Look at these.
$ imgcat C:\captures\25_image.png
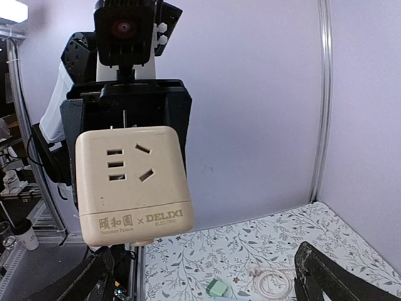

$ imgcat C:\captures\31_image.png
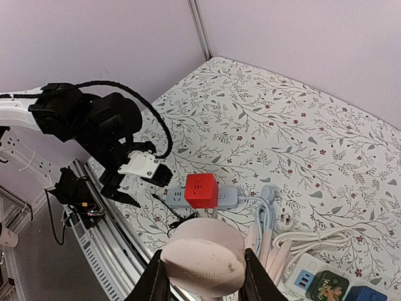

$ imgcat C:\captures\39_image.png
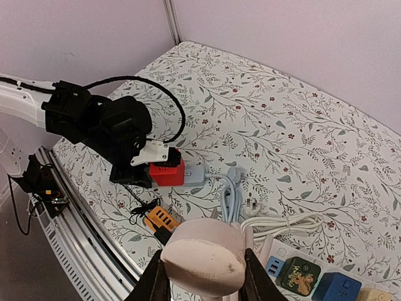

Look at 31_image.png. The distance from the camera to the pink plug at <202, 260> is 7 cm.
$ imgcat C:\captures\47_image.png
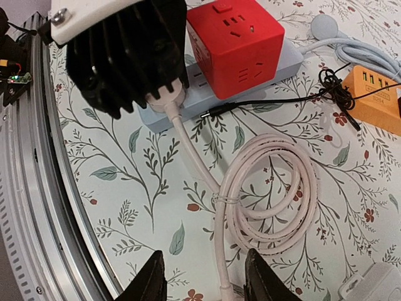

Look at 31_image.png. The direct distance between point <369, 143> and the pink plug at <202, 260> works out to 62 cm.
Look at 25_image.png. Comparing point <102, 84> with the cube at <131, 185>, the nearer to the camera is the cube at <131, 185>.
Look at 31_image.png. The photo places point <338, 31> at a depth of 44 cm.
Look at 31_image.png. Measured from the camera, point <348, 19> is 39 cm away.
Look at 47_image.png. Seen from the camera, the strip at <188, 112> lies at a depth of 20 cm.
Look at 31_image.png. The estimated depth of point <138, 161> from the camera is 37 cm.
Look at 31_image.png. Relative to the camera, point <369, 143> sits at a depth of 47 cm.
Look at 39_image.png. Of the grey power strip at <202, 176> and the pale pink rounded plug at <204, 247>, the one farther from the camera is the grey power strip.
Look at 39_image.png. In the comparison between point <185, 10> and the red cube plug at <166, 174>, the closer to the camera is the red cube plug at <166, 174>.
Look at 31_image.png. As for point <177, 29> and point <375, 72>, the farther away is point <177, 29>.
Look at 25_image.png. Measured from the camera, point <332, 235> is 59 cm away.
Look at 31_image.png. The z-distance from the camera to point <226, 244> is 7 cm.
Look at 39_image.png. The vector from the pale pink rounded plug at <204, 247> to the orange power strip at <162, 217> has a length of 37 cm.
